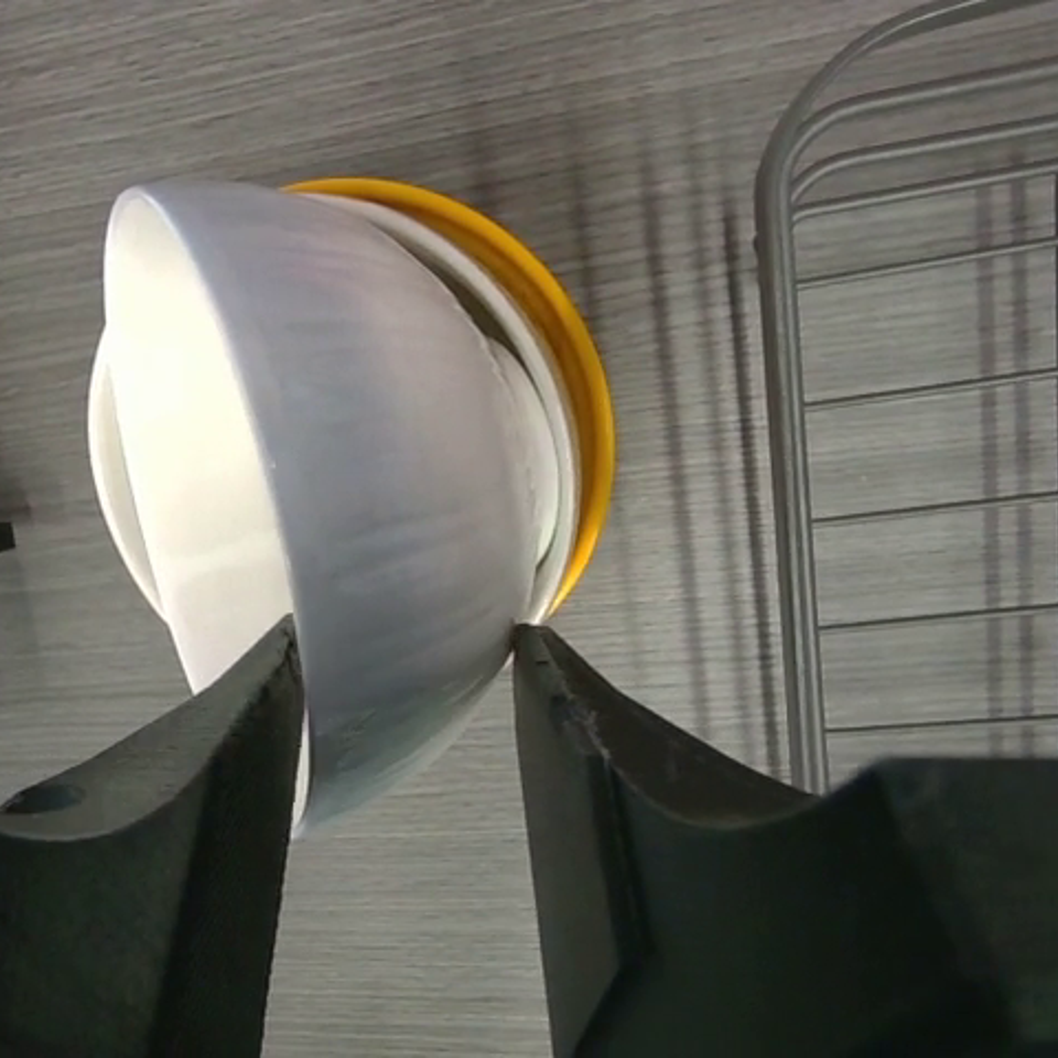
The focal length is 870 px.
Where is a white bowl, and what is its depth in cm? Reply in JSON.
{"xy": [309, 439], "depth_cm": 11.2}
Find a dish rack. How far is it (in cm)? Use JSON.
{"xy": [794, 192], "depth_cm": 22.1}
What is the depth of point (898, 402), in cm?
22.9
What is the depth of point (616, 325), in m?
0.238
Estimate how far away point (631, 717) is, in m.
0.100
